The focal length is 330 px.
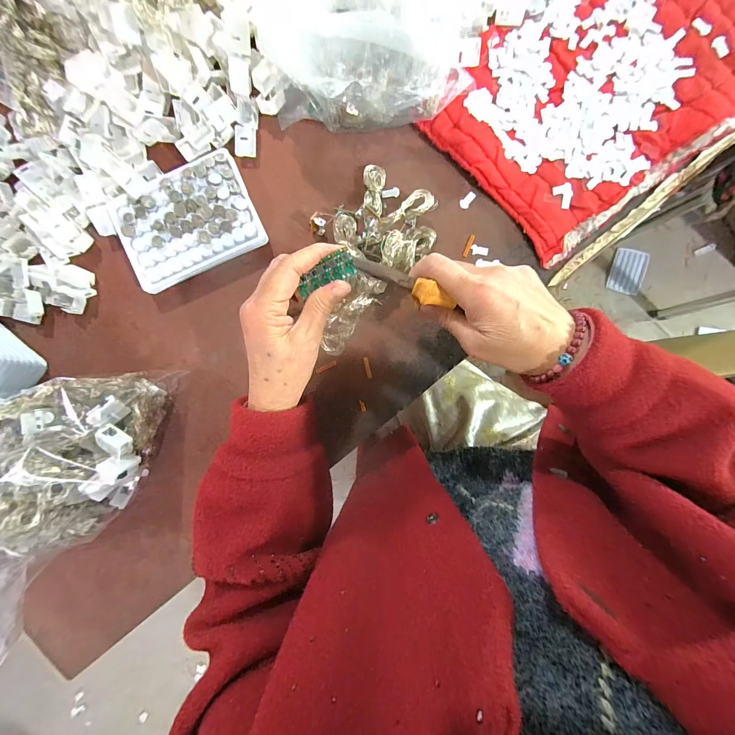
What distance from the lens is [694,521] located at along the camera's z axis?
18.6 centimetres

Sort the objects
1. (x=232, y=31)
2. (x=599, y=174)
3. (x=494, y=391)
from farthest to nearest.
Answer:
(x=494, y=391), (x=599, y=174), (x=232, y=31)

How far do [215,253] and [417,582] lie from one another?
0.34 metres

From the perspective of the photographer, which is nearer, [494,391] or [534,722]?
[534,722]

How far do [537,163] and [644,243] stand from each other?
99.8 cm

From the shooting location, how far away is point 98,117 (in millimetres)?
311

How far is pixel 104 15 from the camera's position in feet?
0.91

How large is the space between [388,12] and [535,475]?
1.438 feet

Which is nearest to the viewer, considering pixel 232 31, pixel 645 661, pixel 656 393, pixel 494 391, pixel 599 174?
pixel 645 661

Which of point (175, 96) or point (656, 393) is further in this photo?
point (175, 96)

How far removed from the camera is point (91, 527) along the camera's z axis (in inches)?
11.59

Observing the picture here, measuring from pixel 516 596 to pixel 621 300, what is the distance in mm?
1130

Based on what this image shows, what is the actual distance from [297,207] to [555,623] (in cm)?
38.3

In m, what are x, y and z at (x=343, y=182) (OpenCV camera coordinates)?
(-0.024, -0.188, 0.335)

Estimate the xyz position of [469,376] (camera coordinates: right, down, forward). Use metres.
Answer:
(0.145, 0.013, 0.471)

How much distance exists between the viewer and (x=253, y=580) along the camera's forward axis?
0.26m

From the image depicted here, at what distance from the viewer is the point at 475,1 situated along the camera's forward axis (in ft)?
1.00

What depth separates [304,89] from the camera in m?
0.30

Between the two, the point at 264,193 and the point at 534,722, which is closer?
the point at 534,722

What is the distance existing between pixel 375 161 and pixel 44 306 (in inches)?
14.35

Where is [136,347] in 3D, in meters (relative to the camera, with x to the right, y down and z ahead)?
(-0.238, -0.021, 0.340)

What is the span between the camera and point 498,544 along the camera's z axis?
24.3 centimetres

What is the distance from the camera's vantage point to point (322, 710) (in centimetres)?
18.8
